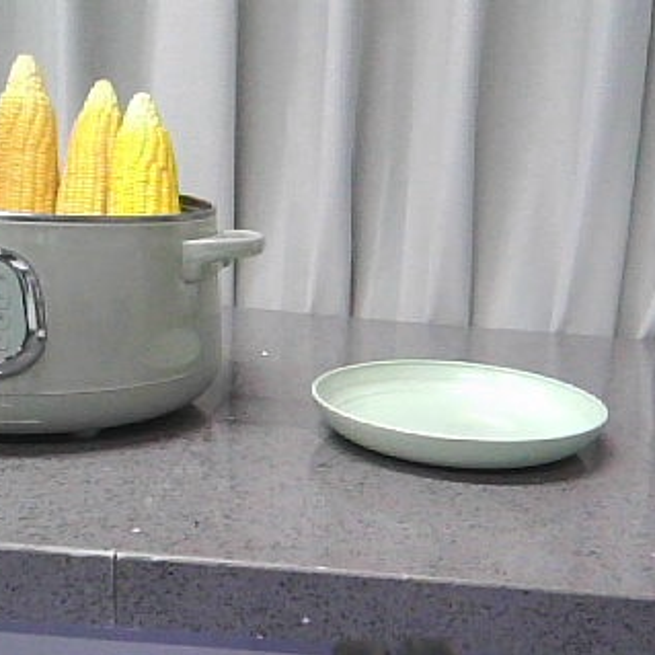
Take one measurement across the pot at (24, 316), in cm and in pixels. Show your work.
True size ~ 12.5 cm
Opposite edges: (18, 432), (30, 215)
Size in pixels = sqrt((30 - 18)**2 + (432 - 215)**2) = 217 px
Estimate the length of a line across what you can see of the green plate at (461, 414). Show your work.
True size ~ 19.1 cm
Opposite edges: (320, 405), (604, 424)
Size in pixels = sqrt((604 - 320)**2 + (424 - 405)**2) = 285 px
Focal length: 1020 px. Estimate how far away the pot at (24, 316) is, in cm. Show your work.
Depth = focal length * true size / size in pixels = 1020 * 12.5 / 217 = 58.8 cm
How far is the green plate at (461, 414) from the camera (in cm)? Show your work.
Depth = focal length * true size / size in pixels = 1020 * 19.1 / 285 = 68.4 cm
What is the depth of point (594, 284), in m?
1.080
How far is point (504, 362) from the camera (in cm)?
94.4
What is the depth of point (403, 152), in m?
1.058
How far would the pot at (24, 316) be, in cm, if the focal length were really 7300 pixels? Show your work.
Depth = focal length * true size / size in pixels = 7300 * 12.5 / 217 = 420.5 cm
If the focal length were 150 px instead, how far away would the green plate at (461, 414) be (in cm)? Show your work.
Depth = focal length * true size / size in pixels = 150 * 19.1 / 285 = 10.1 cm
